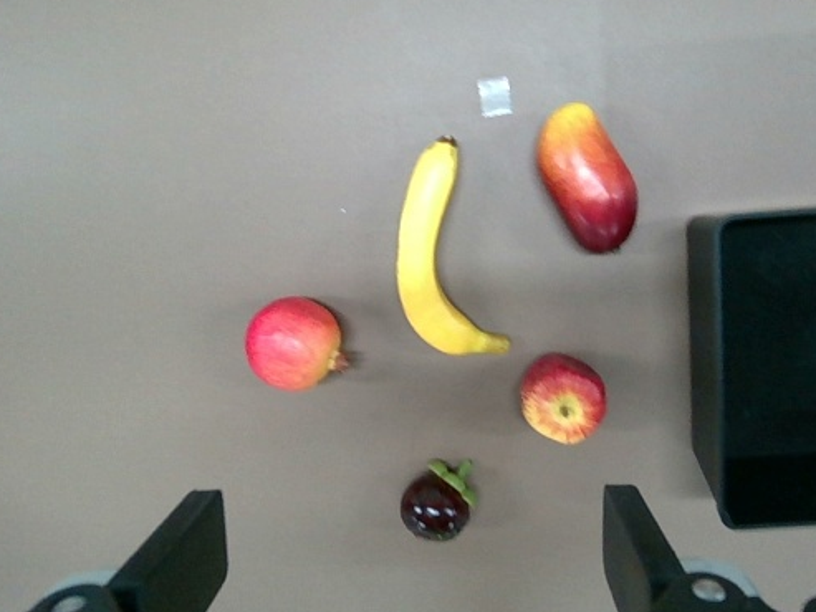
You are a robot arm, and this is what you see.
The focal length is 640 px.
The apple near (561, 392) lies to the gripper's right.
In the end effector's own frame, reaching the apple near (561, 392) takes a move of 9.2 centimeters to the right, 7.4 centimeters down and 34.3 centimeters forward.
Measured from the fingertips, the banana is 37.1 centimeters away.
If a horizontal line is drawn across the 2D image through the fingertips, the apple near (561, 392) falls above it.
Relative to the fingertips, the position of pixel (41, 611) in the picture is lower.
